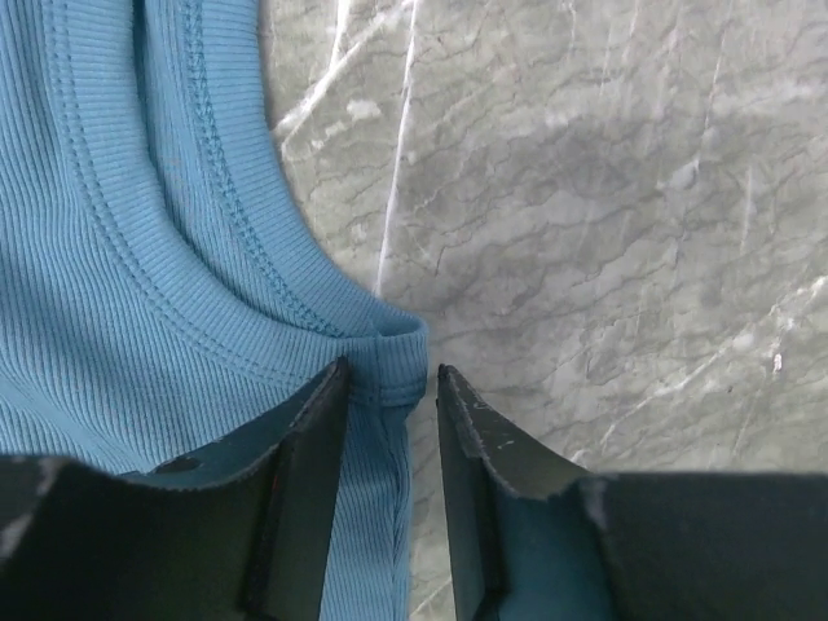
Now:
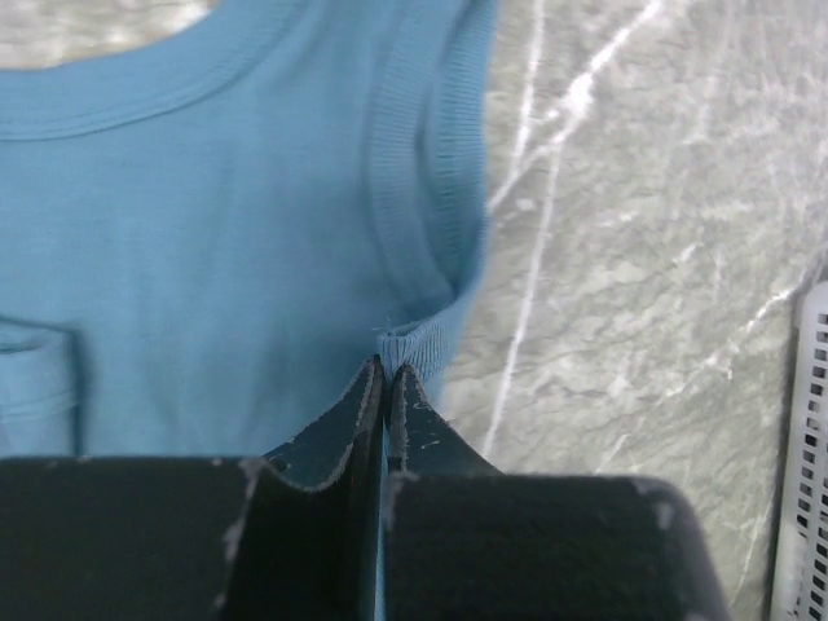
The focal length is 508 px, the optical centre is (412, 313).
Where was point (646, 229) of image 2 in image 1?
[599, 138]
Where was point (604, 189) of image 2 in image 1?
[511, 76]
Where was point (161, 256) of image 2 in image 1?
out of view
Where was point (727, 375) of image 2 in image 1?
[773, 363]
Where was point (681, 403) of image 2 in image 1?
[683, 404]
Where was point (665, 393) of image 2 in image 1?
[652, 391]
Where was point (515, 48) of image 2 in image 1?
out of view
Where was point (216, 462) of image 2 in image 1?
on the gripper
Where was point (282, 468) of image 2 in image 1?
on the gripper
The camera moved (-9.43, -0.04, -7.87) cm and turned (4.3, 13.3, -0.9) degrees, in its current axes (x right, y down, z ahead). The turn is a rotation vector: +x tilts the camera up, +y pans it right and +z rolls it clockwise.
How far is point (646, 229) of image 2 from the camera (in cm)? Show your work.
Match in image 1: (599, 138)
Lens distortion: small
Without the rotation = (599, 138) rotated by (-4.3, -13.3, 0.9) degrees = (473, 190)
Parallax in x = 473 - 646 = -173 px
Pixels from centre = 473 - 412 = 61 px
Depth = (focal length * move right - pixels from centre * move ahead) / parallax = (508 * (-9.43) - 61 * (-7.87)) / (-173) = (-4790.44 - (-480.07)) / (-173) = -4310.37 / (-173) = 24.9 cm
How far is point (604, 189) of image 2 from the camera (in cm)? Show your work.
Match in image 1: (511, 76)
Lens distortion: small
Without the rotation = (511, 76) rotated by (-4.3, -13.3, 0.9) degrees = (394, 125)
Parallax in x = 394 - 604 = -210 px
Pixels from centre = 394 - 412 = -18 px
Depth = (focal length * move right - pixels from centre * move ahead) / parallax = (508 * (-9.43) - (-18) * (-7.87)) / (-210) = (-4790.44 - 141.66) / (-210) = -4932.1 / (-210) = 23.5 cm
